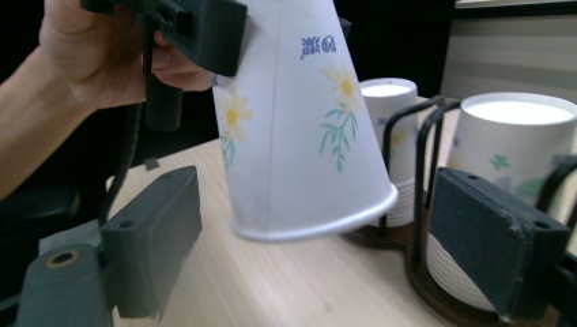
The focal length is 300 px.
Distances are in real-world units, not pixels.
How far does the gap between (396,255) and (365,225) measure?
3.9cm

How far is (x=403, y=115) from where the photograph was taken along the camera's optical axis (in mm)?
217

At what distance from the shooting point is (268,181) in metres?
0.104

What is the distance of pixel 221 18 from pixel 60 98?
19.7cm

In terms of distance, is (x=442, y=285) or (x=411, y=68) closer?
(x=442, y=285)

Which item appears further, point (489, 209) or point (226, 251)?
point (226, 251)

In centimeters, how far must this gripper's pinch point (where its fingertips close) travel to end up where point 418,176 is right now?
12.0

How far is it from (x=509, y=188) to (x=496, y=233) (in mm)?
112

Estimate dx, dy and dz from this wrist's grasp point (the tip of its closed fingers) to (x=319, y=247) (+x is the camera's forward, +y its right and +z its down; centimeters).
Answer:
(17.2, 2.1, 7.4)

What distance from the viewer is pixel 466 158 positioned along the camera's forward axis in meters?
0.172

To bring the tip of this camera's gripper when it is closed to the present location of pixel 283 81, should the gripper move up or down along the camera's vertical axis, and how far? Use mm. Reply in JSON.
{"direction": "up", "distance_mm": 34}

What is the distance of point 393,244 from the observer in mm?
265

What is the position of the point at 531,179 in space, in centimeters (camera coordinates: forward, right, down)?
(15.4, 12.8, 0.8)

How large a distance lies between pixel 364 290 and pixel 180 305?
0.504 ft

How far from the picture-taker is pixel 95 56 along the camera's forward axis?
193 millimetres

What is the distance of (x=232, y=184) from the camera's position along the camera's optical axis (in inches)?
4.46

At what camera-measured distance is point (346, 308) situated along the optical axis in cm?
22.5

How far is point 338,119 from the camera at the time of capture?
0.343 ft

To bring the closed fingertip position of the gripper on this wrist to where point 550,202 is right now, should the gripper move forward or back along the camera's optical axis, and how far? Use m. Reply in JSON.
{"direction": "forward", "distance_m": 0.031}

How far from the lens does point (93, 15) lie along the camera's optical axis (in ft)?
0.543

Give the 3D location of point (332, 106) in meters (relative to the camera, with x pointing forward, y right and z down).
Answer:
(0.104, 0.016, -0.020)

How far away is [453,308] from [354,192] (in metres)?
0.157

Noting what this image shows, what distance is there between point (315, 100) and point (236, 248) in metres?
0.234

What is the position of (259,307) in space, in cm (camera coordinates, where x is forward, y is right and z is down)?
(23.7, -2.3, 11.6)

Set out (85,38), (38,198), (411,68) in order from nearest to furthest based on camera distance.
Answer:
1. (85,38)
2. (38,198)
3. (411,68)

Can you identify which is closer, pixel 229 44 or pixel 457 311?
pixel 229 44

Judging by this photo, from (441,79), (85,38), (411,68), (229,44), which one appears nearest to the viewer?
(229,44)
